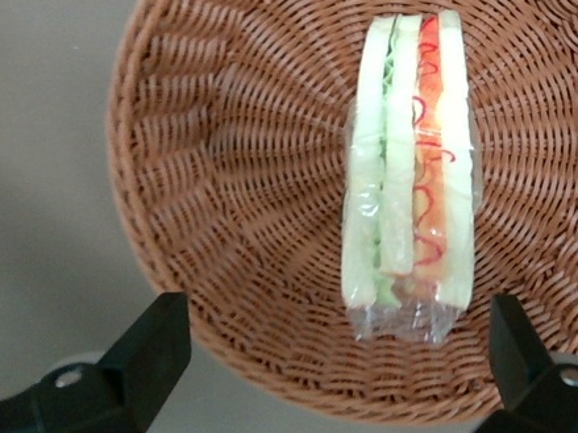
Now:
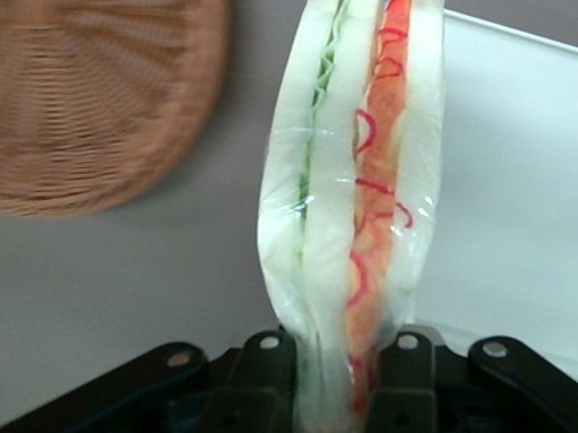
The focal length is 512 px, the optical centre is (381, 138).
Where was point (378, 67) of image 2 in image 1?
moved
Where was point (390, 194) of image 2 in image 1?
moved
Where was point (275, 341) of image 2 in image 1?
on the gripper
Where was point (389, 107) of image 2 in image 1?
moved
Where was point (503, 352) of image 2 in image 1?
on the gripper
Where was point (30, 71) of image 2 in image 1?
[340, 206]
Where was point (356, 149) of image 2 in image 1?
moved
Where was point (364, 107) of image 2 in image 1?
moved
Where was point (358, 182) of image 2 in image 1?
moved
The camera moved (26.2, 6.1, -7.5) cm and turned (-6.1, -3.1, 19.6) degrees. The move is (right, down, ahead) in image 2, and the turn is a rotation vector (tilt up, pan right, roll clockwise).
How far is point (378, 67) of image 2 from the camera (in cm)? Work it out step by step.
In image 1: it moved, so can't triangulate
Depth by eye ≈ 16.1 cm
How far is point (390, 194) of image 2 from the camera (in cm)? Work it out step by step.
In image 1: it moved, so can't triangulate
Depth by eye ≈ 13.8 cm
